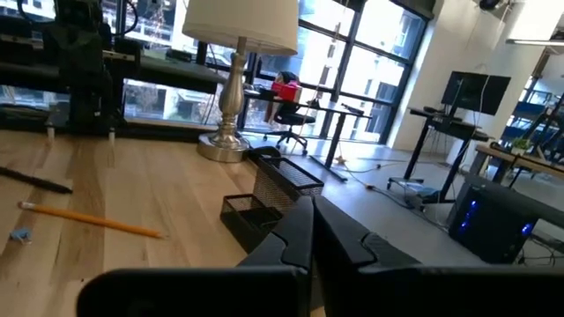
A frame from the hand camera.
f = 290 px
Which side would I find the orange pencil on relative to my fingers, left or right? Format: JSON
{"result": "left"}
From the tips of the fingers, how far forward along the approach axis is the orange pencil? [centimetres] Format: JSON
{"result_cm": 22.0}
